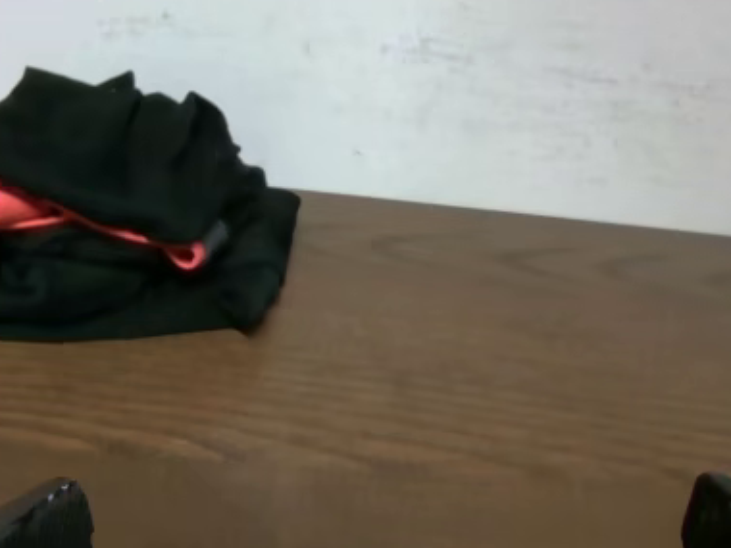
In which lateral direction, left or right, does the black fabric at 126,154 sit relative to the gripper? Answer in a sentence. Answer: With respect to the fingers, the black fabric at 126,154 is located on the left.
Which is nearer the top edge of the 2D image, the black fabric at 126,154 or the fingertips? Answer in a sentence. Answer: The black fabric at 126,154 is nearer the top of the 2D image than the fingertips.
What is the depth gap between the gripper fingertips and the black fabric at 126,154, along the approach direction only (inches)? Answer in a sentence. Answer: The along-axis distance from the fingertips to the black fabric at 126,154 works out to 11.7 inches.
